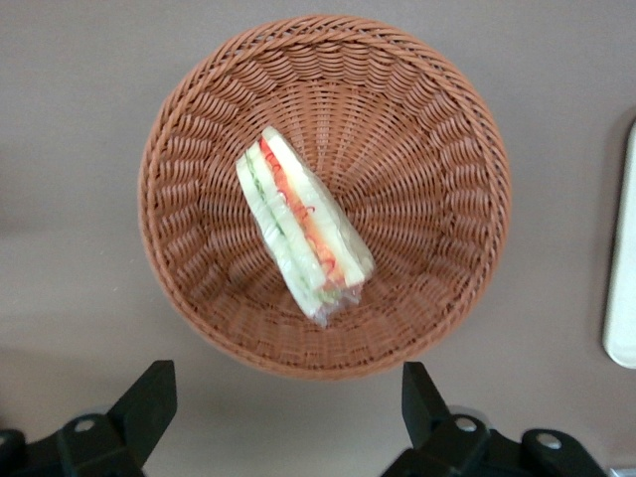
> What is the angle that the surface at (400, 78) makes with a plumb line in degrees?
24
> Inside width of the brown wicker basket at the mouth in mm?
273
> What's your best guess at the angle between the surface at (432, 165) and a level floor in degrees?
4
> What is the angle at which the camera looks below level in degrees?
74
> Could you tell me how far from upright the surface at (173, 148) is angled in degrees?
28
